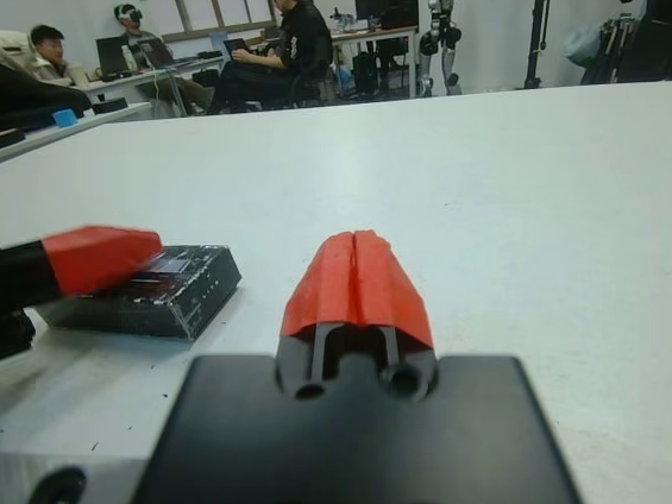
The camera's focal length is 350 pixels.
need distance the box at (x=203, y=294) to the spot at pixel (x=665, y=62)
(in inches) 76.1
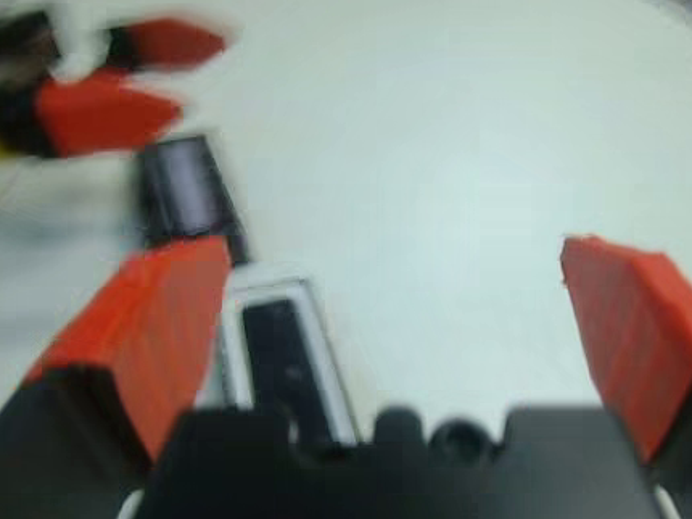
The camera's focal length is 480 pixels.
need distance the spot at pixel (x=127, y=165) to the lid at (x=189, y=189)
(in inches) 3.2
